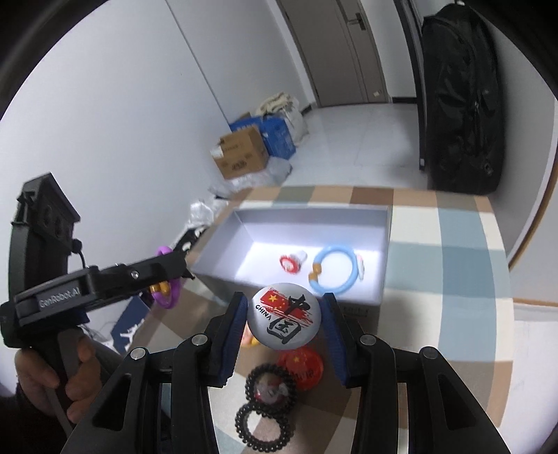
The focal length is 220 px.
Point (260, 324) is 3.6 inches above the work surface.
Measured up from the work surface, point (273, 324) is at 3.5 inches.
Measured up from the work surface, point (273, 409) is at 0.7 inches.
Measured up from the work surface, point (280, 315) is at 3.5 inches.
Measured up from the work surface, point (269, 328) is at 3.5 inches.
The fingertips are 3.0 inches off the work surface.
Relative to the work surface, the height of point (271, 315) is 3.5 inches.
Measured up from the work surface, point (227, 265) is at 0.8 inches.
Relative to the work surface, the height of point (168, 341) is 0.0 inches.
